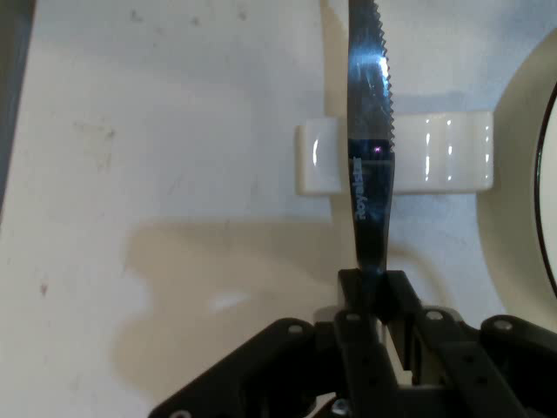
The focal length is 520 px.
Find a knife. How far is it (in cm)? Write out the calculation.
Pixel: (369, 149)
Endpoints: (348, 136), (394, 134)
Size in pixels = sqrt((394 - 348)^2 + (136 - 134)^2) = 46 px
Real size: about 1.5 cm
Depth = focal length * real size / size in pixels = 520 * 1.5 / 46 = 17.0 cm
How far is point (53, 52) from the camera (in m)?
0.24
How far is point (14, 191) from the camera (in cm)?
24.1
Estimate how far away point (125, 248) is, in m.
0.24
